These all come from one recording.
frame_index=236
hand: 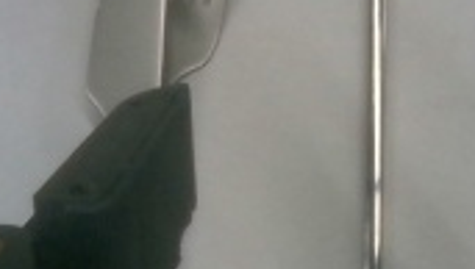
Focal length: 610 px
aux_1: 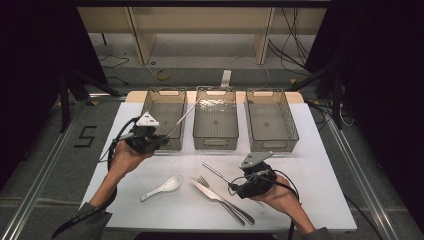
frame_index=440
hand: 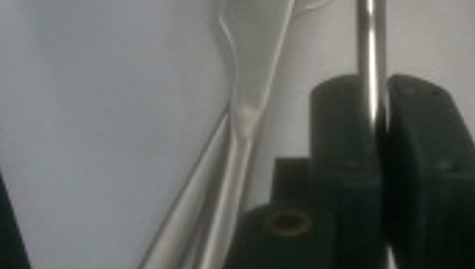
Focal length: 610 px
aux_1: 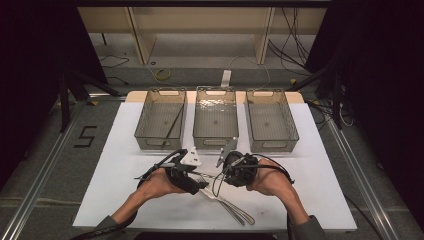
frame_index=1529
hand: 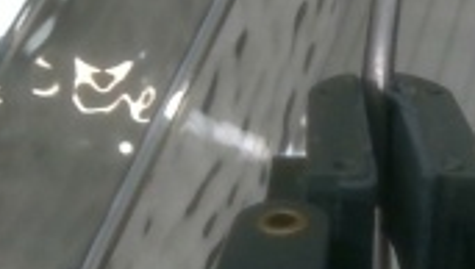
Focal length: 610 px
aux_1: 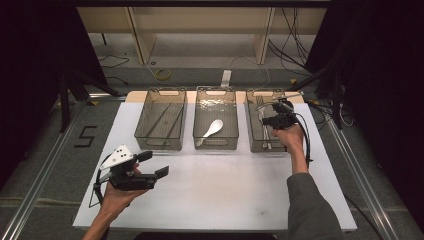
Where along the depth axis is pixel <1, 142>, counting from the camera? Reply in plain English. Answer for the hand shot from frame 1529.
I'd say 6.2 in.

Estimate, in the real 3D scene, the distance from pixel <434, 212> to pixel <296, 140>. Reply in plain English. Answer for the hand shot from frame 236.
Around 1.8 in, point to point.

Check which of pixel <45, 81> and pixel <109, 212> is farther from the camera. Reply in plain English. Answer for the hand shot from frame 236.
I'd go with pixel <45, 81>.

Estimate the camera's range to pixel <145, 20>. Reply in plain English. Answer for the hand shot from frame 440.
Estimated at 7.9 in.

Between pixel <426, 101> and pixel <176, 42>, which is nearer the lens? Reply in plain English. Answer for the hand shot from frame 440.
Pretty sure it's pixel <426, 101>.

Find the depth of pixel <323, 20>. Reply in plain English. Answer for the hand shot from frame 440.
It's roughly 7.7 in from the lens.

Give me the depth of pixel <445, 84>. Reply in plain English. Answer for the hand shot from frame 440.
Looks like 7.6 in.

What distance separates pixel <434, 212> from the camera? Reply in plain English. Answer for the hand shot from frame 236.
Roughly 6.6 in from the viewpoint.

